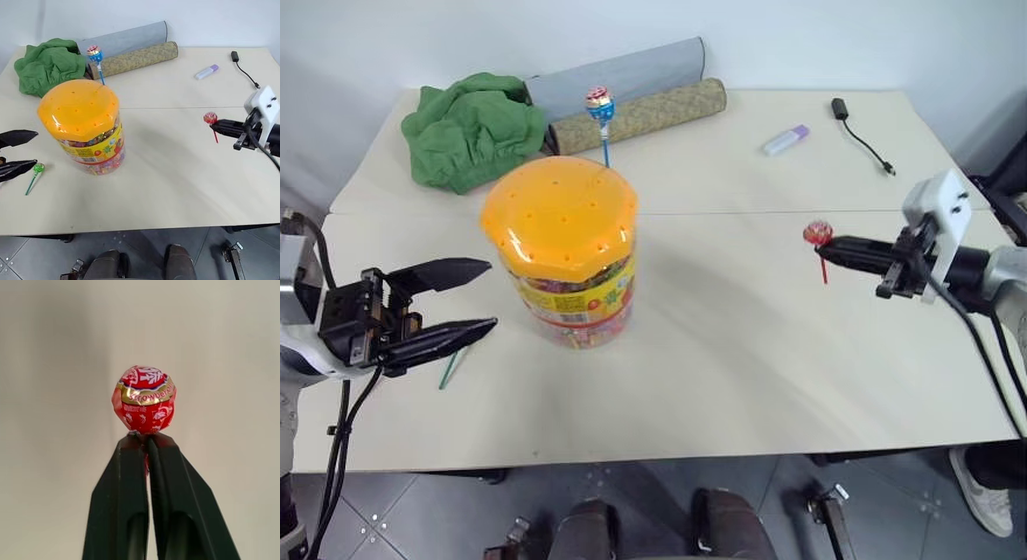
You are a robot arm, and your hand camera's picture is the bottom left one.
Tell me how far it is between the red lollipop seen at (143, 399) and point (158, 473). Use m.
Somewhere around 0.031 meters.
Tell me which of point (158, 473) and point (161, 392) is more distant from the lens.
Point (161, 392).
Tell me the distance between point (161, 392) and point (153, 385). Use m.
Best guess: 0.005 meters.
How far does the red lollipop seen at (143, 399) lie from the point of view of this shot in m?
0.088 meters.
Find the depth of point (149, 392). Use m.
It's roughly 0.089 meters from the lens.
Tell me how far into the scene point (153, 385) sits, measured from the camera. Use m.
0.090 meters from the camera.
